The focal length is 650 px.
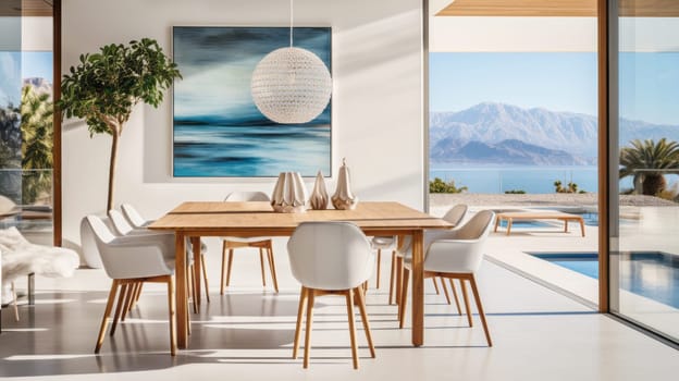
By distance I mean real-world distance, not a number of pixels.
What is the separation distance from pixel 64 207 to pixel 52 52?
155 centimetres

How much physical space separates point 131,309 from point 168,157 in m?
2.30

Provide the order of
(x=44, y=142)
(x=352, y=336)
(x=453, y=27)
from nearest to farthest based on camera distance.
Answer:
(x=352, y=336) → (x=44, y=142) → (x=453, y=27)

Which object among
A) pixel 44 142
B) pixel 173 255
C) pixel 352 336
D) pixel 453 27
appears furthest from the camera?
pixel 453 27

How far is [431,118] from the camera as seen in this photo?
2542cm

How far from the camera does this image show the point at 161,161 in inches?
263

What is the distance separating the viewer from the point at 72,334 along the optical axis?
160 inches

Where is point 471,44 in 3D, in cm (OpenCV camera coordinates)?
(196, -217, 969)

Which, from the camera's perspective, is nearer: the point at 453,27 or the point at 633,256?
the point at 633,256

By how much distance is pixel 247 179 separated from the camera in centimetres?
672

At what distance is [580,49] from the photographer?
977cm

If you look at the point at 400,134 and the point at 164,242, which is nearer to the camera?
the point at 164,242

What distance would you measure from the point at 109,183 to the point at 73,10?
1849 millimetres

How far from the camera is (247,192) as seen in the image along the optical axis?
5.96 meters

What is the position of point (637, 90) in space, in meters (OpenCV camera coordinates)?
(1.97, -0.66, 4.32)

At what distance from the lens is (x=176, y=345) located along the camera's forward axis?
3762 millimetres

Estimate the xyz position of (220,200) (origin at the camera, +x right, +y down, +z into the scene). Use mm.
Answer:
(-1221, 106, 6695)

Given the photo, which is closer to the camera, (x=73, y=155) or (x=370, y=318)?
(x=370, y=318)

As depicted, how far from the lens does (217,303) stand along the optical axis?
498 centimetres

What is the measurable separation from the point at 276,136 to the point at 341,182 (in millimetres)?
2157

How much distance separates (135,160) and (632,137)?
4.67m

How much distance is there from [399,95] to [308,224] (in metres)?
3.76

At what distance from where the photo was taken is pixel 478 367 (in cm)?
338
